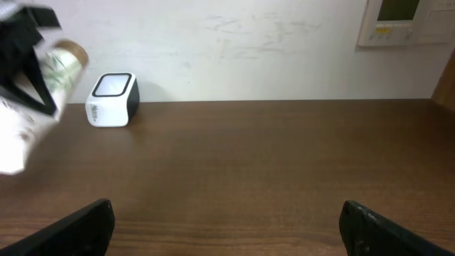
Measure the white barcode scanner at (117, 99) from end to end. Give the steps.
True span ≈ 11.5 cm
Edges: (87, 99), (138, 99)
Span in pixels = 138 - 87 = 51 px
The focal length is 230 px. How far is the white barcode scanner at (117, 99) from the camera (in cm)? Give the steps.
Depth = focal length * true span / span in pixels = 230 * 11.5 / 51 = 51.9 cm
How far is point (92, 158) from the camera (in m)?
0.414
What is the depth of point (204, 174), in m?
0.370
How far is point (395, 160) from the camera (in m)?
0.396
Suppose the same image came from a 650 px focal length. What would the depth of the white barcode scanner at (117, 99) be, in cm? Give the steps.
Depth = focal length * true span / span in pixels = 650 * 11.5 / 51 = 146.6 cm
